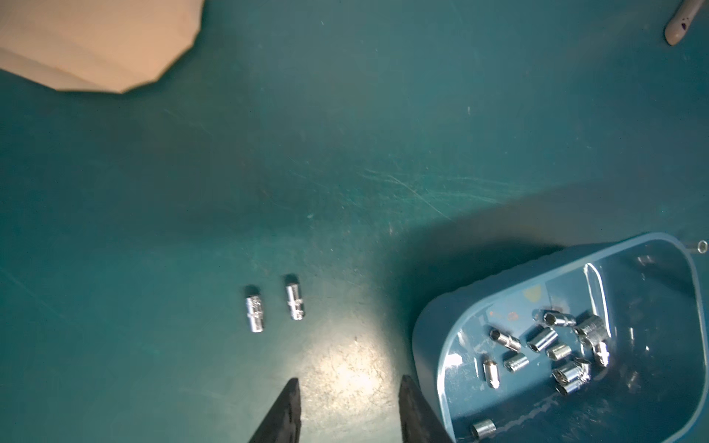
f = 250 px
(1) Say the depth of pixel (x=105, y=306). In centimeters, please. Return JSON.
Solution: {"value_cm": 17.3}
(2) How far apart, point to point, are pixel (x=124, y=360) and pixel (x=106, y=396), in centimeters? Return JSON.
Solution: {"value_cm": 2.5}
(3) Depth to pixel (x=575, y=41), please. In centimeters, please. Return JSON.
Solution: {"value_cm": 24.9}
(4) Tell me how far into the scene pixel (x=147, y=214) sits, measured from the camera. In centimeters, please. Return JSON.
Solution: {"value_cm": 17.7}
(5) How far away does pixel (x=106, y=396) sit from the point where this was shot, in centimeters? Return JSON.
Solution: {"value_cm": 17.4}
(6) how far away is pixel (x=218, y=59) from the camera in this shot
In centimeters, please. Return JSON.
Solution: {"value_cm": 18.4}
